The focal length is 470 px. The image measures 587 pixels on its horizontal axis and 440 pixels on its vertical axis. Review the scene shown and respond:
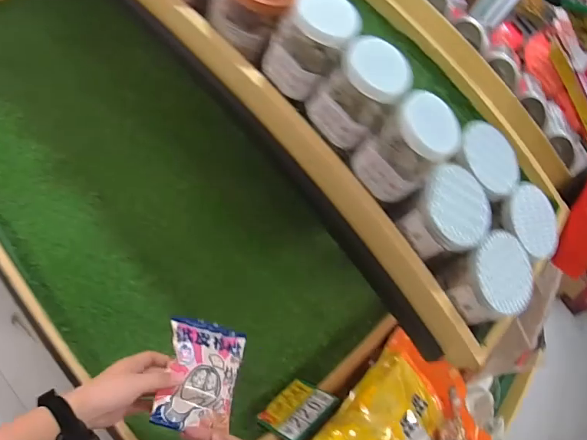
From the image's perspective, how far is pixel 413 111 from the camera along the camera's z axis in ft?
1.496

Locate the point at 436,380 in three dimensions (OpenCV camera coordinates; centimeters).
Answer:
(30.7, 30.8, 87.9)

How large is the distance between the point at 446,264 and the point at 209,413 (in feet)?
1.067

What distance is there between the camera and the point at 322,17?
1.523 feet

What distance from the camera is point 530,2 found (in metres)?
3.392

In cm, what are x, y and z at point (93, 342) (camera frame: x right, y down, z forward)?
(-33.1, 21.5, 73.1)

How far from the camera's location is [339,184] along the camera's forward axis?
0.564 m

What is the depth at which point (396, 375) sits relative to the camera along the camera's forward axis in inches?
32.86

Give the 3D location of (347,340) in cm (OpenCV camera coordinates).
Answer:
(12.1, 23.9, 94.1)

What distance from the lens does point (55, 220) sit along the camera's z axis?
2.606ft

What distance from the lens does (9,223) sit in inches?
29.69

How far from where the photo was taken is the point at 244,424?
0.833 meters

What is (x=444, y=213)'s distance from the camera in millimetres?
509
